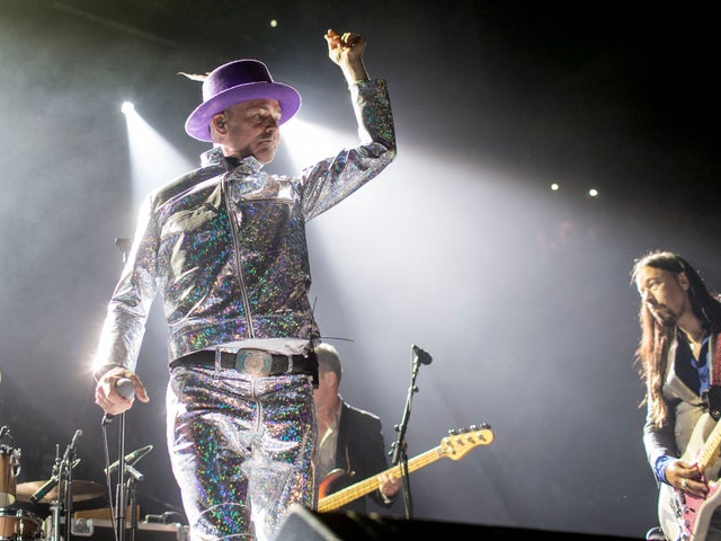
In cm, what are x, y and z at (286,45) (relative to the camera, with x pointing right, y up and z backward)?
(-75, 230, -763)

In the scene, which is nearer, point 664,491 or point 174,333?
point 174,333

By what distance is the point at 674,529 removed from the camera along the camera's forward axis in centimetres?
505

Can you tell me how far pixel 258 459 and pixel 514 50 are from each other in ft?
19.8

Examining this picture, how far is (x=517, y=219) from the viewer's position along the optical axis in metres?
7.02

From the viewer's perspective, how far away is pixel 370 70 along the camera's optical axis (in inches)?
303

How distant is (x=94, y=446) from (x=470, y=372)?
394 centimetres

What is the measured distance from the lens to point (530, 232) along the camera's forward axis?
6916 mm

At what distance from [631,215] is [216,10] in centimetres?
439

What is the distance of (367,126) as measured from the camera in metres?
2.43

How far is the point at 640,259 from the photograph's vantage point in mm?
6045

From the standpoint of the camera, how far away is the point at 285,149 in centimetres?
813

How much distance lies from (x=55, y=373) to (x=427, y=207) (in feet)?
13.5

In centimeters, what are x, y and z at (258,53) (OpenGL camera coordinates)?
(-106, 225, -774)

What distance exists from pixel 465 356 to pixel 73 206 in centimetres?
425

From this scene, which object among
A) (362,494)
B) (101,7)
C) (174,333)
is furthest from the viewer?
(101,7)

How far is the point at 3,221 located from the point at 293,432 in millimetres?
6486

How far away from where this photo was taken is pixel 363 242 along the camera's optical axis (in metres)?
7.75

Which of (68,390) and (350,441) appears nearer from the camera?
(350,441)

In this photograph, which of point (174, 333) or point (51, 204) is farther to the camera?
point (51, 204)

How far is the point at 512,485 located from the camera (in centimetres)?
662

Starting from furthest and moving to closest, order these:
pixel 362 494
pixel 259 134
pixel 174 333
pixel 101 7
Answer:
pixel 101 7, pixel 362 494, pixel 259 134, pixel 174 333

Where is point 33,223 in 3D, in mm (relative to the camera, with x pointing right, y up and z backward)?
(-3289, 470, -7524)
